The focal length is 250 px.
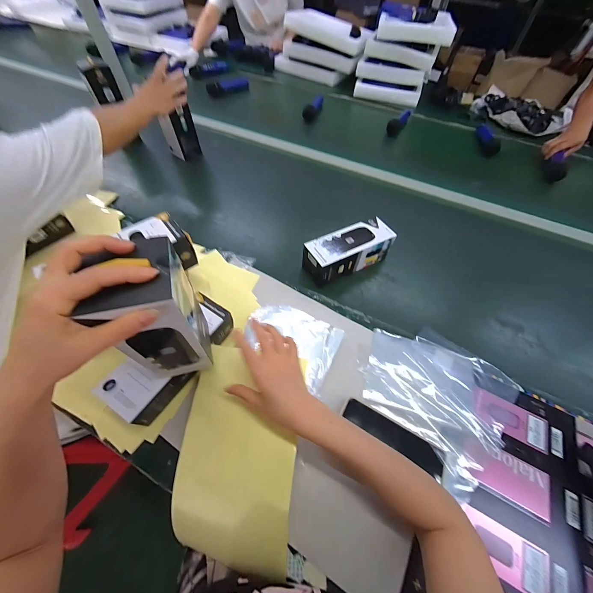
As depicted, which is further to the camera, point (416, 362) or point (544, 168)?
point (544, 168)

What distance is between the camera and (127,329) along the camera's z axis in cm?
20.6

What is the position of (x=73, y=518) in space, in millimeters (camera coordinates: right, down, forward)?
(-711, 708, 795)

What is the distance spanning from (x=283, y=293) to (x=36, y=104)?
1.582 metres

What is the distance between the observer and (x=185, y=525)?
351 mm

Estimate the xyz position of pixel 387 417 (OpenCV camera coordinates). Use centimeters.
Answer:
(14.6, 19.4, 40.0)

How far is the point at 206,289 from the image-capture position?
1.719 feet

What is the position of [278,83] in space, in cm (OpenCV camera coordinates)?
(-9.8, -114.9, 134.5)

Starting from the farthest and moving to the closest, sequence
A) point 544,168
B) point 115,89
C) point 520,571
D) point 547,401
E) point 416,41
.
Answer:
point 416,41 > point 544,168 > point 115,89 > point 547,401 > point 520,571

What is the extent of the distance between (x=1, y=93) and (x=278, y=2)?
1.417m

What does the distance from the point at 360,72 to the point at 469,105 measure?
1.759ft

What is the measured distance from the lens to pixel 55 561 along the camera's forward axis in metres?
0.255

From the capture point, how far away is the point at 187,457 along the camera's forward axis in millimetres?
362

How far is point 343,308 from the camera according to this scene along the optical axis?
52.5 cm

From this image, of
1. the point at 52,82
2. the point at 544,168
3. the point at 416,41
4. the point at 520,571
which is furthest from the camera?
the point at 52,82

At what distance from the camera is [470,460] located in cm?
38.1

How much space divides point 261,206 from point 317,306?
608 millimetres

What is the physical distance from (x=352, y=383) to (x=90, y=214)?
0.786m

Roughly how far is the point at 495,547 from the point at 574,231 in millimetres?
816

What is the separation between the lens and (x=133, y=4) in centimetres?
139.7

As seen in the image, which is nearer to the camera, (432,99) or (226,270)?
(226,270)

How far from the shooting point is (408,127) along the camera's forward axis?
1.156 meters
